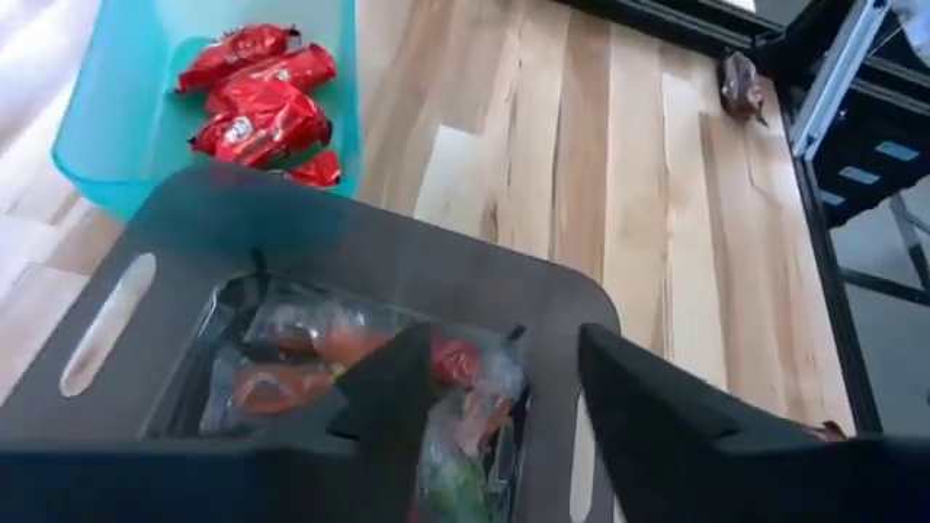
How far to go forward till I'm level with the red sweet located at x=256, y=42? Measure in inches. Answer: Approx. 9.5in
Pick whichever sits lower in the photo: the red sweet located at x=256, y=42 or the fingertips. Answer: The fingertips
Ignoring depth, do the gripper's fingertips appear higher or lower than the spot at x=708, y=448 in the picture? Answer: Higher
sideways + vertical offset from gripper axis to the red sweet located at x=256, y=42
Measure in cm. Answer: 15.0cm left; 8.8cm up
